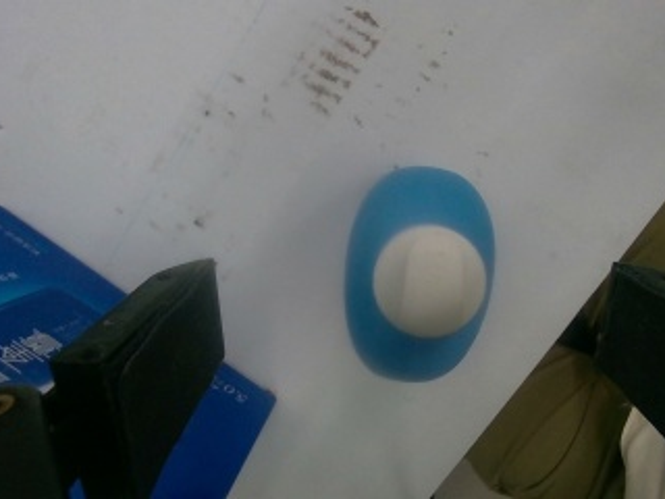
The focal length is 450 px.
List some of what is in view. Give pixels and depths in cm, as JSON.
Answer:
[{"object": "bottle", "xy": [420, 344], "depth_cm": 13.8}]

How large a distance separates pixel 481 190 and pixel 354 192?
88mm

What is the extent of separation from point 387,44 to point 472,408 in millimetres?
264

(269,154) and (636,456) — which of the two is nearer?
(269,154)

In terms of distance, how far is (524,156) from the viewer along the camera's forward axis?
300mm

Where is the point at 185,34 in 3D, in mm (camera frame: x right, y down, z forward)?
(-98, -145, 311)

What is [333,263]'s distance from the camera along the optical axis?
0.321 m

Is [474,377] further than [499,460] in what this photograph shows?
No

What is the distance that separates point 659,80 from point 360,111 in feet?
0.662

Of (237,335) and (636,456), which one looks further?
(636,456)

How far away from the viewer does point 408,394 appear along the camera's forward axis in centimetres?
32.9

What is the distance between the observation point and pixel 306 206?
31.8cm

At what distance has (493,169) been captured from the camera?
30.3cm

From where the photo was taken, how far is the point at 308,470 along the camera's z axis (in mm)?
343

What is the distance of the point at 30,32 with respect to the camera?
32.2 cm

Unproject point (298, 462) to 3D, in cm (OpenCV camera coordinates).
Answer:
(-2.6, 16.1, 34.3)

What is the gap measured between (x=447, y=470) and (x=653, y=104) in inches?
11.74

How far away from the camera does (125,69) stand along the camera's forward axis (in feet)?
1.044
